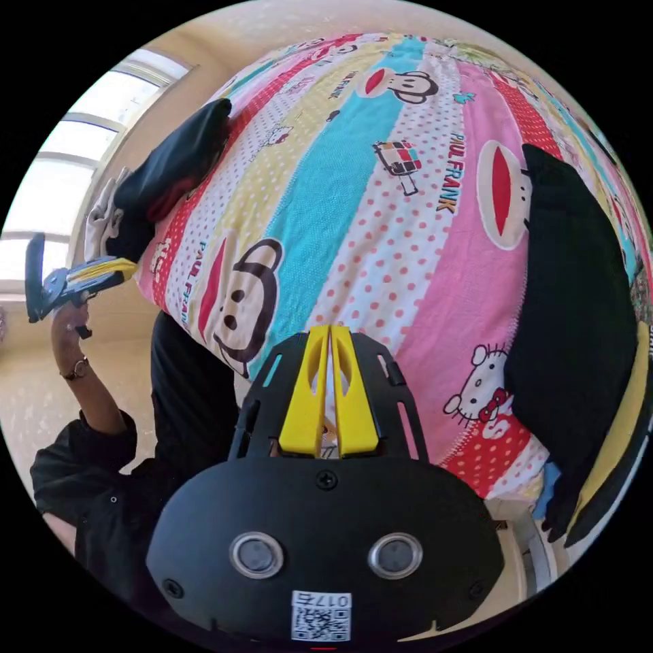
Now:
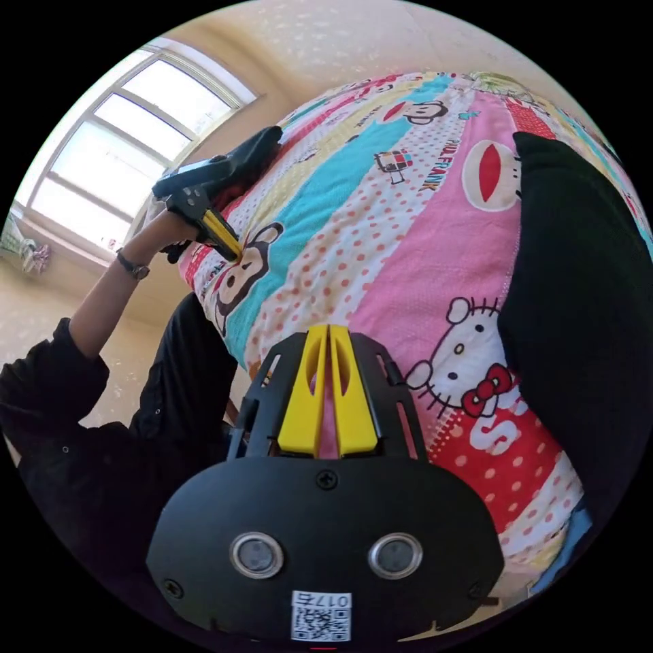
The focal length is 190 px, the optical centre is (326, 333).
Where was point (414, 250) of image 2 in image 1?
[445, 294]
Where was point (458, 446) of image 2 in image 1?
[476, 440]
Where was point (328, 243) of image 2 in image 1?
[352, 276]
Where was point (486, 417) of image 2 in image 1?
[491, 420]
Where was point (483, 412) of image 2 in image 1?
[490, 418]
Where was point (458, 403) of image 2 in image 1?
[476, 416]
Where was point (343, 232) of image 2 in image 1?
[365, 261]
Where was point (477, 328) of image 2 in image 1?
[490, 366]
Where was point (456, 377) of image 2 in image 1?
[476, 401]
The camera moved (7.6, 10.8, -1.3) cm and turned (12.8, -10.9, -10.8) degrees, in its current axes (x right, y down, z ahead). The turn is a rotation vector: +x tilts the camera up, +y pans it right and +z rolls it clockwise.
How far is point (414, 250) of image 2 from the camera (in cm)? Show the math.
In image 1: (445, 294)
Lens distortion: too large to triangulate
Estimated depth ~ 17.1 cm
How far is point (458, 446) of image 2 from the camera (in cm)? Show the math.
In image 1: (476, 440)
Lens distortion: too large to triangulate
Estimated depth ~ 10.8 cm
